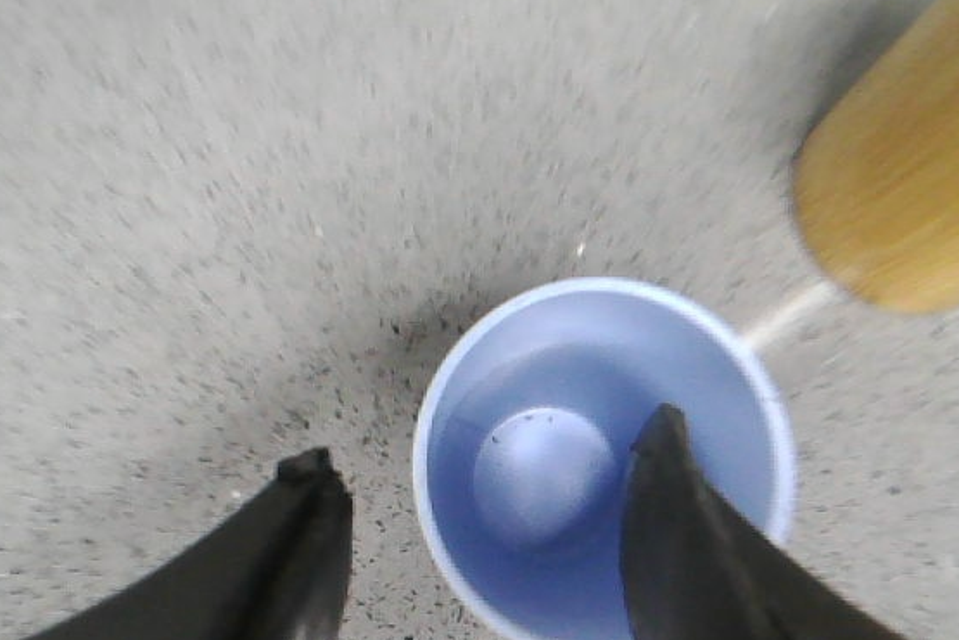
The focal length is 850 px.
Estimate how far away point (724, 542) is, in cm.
9.3
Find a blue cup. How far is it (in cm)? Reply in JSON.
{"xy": [543, 395], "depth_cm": 27.1}
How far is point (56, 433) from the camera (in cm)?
26.9
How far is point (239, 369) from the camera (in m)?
0.277
